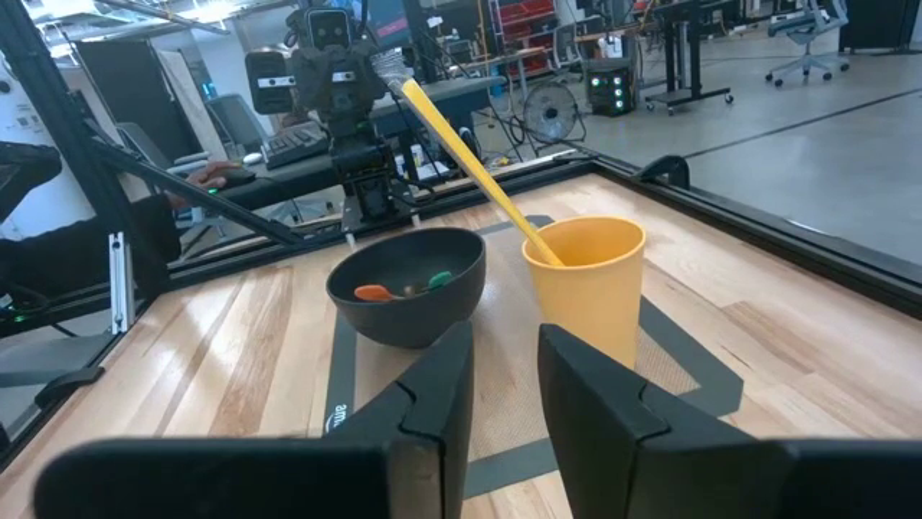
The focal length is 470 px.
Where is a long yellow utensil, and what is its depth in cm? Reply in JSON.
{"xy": [418, 100], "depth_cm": 19.5}
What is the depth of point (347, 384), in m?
0.402
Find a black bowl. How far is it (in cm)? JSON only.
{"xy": [405, 323], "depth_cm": 37.2}
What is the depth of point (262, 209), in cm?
105.7
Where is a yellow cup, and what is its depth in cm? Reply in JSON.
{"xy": [587, 290], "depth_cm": 28.6}
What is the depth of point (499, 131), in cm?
450.6
